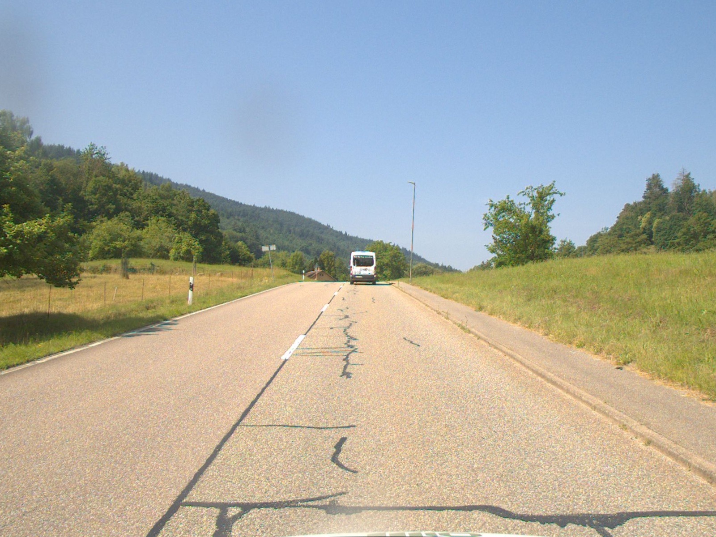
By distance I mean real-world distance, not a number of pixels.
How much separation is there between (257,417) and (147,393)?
2.17m

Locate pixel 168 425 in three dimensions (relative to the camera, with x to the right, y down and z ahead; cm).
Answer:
(-184, 146, 712)

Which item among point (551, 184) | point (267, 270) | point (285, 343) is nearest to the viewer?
point (285, 343)

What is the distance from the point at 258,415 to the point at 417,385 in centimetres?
253

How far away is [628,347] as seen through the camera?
11.0 meters

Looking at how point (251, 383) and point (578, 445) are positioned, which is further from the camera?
point (251, 383)

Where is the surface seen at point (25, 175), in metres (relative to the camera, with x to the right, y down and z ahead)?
(-6.85, -1.83, 15.18)

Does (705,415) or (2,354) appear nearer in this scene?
(705,415)

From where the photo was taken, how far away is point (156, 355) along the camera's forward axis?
12693mm

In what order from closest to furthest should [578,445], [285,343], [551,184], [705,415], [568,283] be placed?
[578,445], [705,415], [285,343], [568,283], [551,184]

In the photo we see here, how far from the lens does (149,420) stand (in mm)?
7420

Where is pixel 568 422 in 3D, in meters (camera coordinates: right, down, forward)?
(2.12, 1.47, 7.18)

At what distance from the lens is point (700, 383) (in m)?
8.44

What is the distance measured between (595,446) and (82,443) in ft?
14.7

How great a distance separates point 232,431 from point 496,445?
98.1 inches

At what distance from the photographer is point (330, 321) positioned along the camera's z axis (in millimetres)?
20110

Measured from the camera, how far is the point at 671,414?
708cm

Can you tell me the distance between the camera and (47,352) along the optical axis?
12323 millimetres

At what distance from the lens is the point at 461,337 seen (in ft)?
51.2

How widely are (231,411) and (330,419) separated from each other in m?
1.20

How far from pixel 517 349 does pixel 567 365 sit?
2066mm

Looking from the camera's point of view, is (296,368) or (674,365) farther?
(296,368)

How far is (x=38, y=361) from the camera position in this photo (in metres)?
11.7
